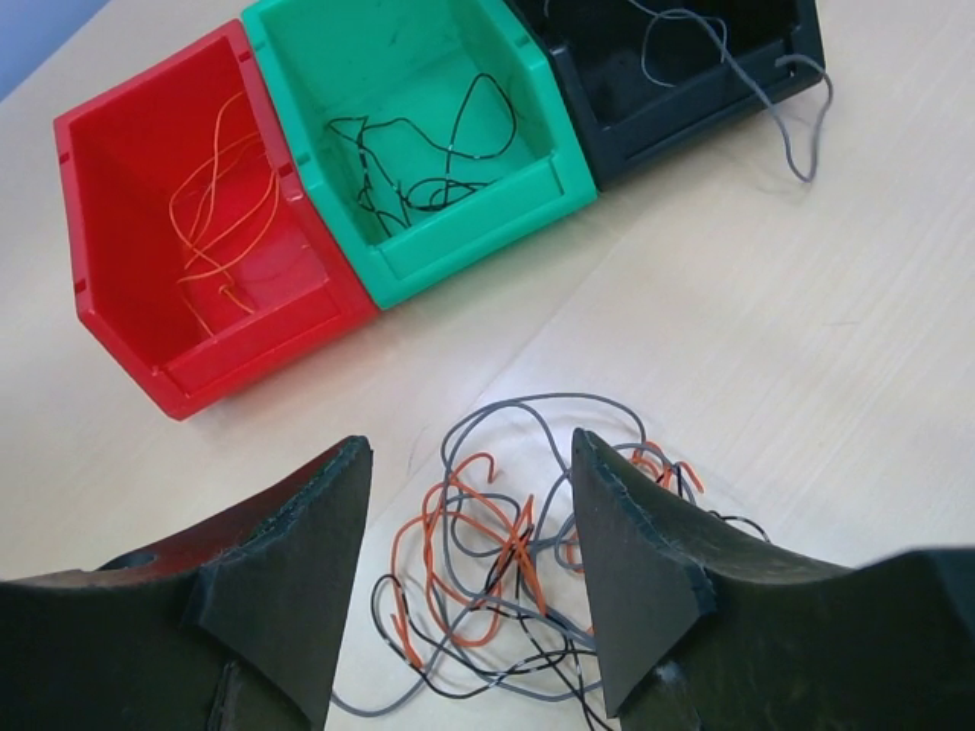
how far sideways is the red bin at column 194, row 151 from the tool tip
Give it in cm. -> Left 17.3 cm.
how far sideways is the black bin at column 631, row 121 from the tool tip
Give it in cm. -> Right 7.2 cm.
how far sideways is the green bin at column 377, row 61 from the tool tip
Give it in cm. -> Left 6.3 cm.
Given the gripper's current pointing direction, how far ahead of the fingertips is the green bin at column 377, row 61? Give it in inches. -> Around 11.9 in.
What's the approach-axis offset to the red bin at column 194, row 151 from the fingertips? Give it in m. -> Around 0.253 m.
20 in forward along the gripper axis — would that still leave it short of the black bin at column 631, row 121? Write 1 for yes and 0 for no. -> 0
